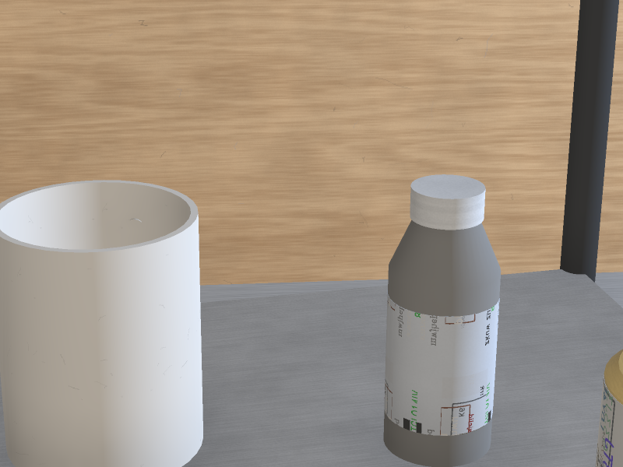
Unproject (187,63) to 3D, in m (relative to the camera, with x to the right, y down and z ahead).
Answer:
(-0.094, -0.128, 1.075)

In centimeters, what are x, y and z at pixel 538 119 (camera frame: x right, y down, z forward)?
(17.8, -8.9, 111.9)

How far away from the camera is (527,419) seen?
2.083 feet

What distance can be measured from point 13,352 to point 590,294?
1.091 feet

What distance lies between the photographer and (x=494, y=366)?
595 mm

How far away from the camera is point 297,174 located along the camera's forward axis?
1.12 metres

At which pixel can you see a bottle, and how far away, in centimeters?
(441, 328), 57.2 centimeters

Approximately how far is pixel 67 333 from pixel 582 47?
33.6 cm

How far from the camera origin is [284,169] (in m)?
1.11

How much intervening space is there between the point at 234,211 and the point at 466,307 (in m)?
0.57

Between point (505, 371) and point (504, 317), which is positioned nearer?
point (505, 371)

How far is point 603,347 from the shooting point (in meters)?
0.70

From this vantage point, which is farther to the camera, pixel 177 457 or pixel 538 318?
pixel 538 318

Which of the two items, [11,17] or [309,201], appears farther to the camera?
[309,201]

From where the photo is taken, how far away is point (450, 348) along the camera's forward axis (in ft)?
1.89

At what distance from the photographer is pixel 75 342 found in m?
0.55

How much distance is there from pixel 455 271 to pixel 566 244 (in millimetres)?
238

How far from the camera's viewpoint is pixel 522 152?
3.700 feet
